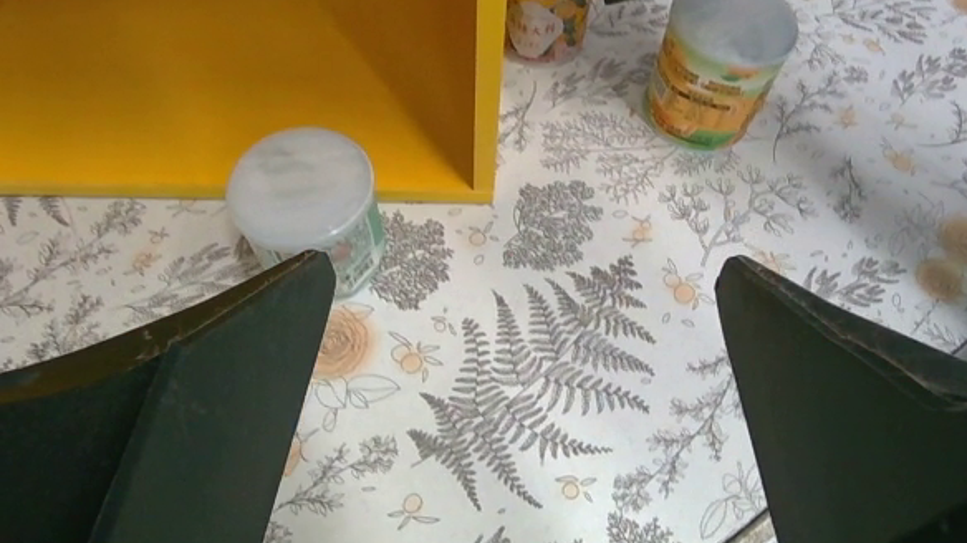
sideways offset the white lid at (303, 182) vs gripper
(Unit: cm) Left: 10.5cm
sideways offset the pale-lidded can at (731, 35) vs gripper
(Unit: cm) Right: 11.6cm
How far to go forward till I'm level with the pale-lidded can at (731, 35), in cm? 22.0cm
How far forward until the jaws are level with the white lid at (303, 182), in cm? 11.8cm
